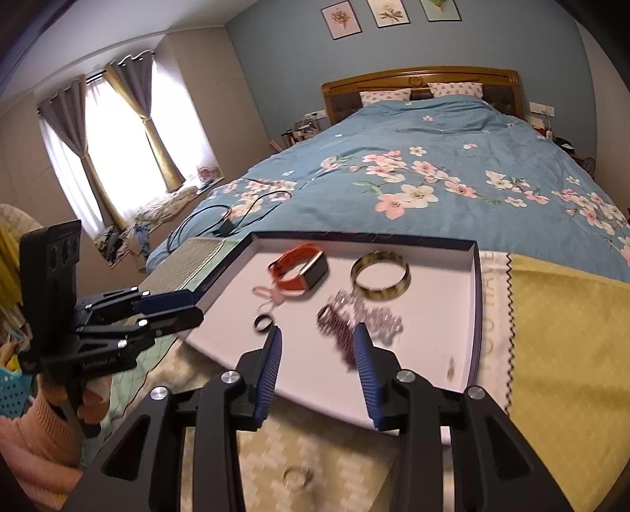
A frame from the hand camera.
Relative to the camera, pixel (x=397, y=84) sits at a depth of 59 inches.
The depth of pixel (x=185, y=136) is 81 inches.
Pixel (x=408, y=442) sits 2 inches from the camera.
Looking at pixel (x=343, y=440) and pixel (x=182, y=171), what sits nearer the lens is pixel (x=343, y=440).
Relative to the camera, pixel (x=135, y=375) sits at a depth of 9 inches.
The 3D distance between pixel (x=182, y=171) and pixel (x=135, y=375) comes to 103 inches.
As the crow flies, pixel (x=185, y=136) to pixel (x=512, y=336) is 115 inches.
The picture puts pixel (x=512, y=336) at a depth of 6 inches.
